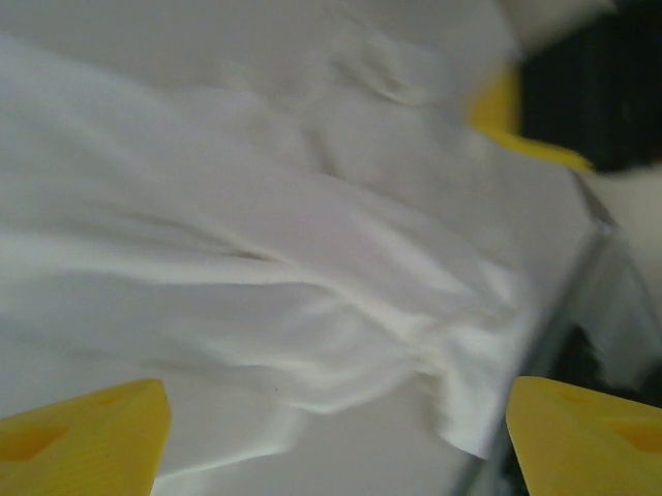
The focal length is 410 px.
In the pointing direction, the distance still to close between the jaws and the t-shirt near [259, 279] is 11 centimeters.
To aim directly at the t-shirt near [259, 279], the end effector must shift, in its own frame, down.
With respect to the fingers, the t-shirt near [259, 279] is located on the left.
